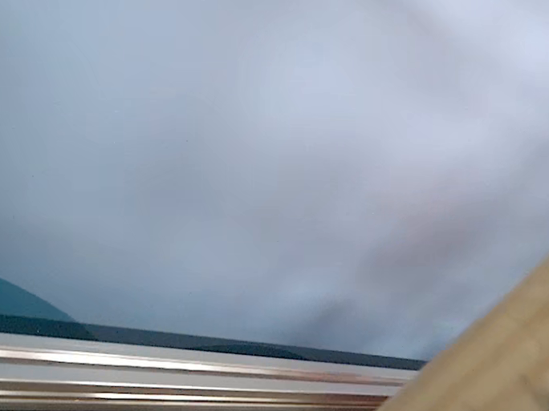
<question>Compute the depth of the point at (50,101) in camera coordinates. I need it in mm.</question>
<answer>Somewhere near 262 millimetres.</answer>
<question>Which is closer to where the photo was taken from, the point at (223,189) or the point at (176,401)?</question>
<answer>That would be the point at (223,189).</answer>
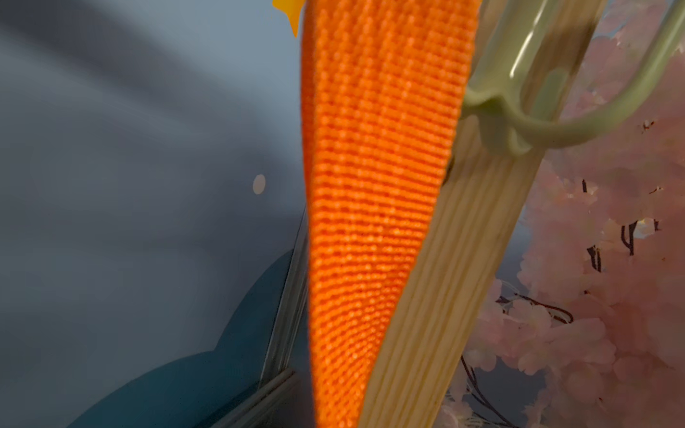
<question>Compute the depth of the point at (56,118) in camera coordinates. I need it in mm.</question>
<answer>Somewhere near 195 millimetres.</answer>
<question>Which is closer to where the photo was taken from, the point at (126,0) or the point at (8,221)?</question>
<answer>That would be the point at (8,221).</answer>
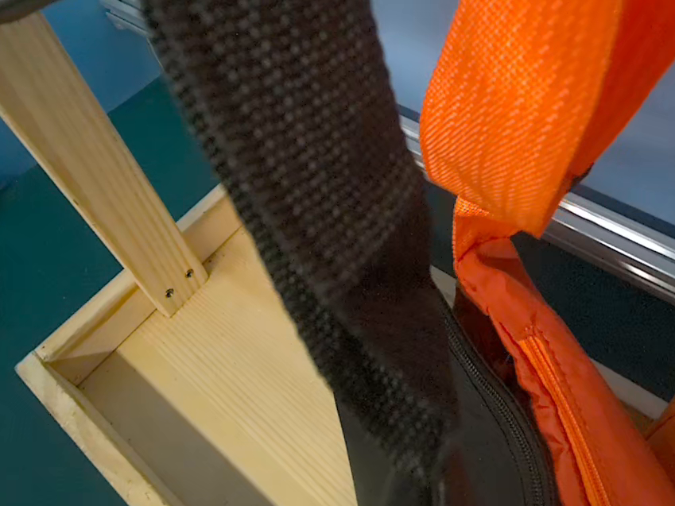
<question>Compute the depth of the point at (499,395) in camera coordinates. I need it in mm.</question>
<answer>Somewhere near 259 millimetres.</answer>
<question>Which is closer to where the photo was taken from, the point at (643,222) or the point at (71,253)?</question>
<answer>That would be the point at (643,222).</answer>
